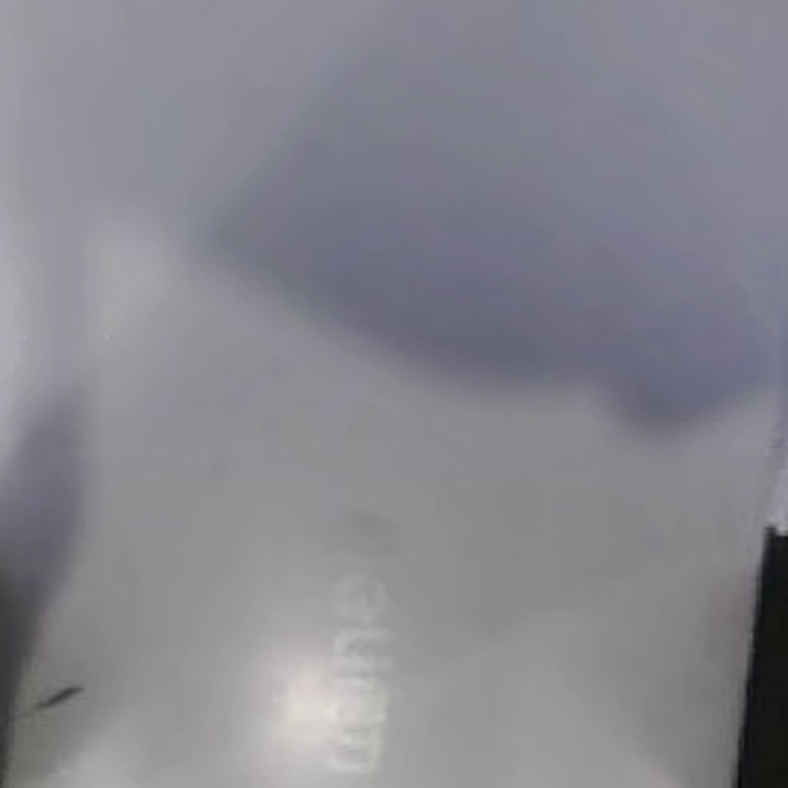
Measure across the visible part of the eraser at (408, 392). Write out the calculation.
Physical size ≈ 5.5 cm
Opposite edges: (19, 392), (777, 392)
Size in pixels = 777 - 19 = 758 px
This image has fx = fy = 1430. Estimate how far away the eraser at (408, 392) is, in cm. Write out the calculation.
Depth = focal length × physical size / size in pixels = 1430 × 5.5 / 758 = 10.4 cm
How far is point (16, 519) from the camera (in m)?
0.107
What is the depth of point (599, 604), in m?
0.109
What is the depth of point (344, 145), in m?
0.098
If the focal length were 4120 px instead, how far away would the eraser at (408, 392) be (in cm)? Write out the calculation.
Depth = focal length × physical size / size in pixels = 4120 × 5.5 / 758 = 29.9 cm
